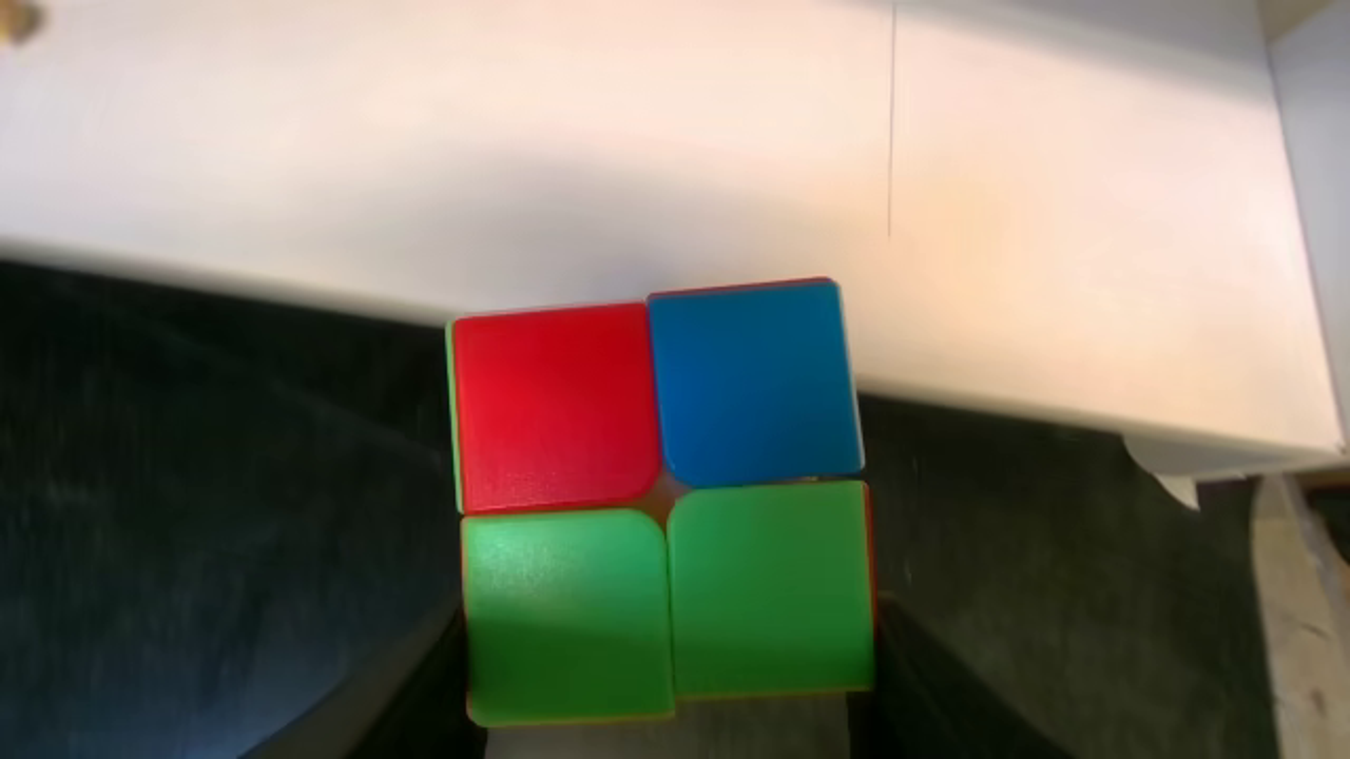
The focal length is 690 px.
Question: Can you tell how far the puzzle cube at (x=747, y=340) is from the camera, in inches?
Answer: about 3.4 inches

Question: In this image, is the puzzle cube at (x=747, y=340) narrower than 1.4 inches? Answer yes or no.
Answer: yes

